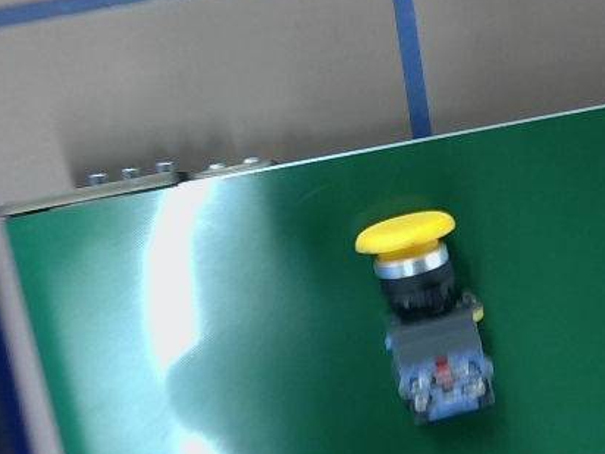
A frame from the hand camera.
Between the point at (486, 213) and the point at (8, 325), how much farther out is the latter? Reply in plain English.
Around 84mm deeper.
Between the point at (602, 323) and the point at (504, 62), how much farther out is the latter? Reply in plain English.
Around 58mm deeper.
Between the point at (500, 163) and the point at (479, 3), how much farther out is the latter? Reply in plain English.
Around 62mm deeper.
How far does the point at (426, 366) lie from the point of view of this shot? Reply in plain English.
About 273mm from the camera.
